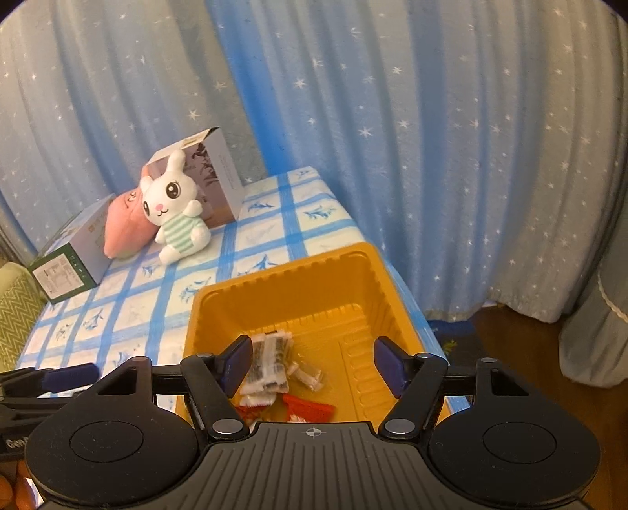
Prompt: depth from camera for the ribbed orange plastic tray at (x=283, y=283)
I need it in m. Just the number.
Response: 0.333

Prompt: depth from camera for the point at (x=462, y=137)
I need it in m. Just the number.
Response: 0.645

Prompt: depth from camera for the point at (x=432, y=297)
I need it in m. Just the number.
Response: 1.023

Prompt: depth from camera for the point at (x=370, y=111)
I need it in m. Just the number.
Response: 0.614

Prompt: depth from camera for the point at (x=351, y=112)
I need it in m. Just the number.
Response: 0.622

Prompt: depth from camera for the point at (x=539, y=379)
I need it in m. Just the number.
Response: 0.831

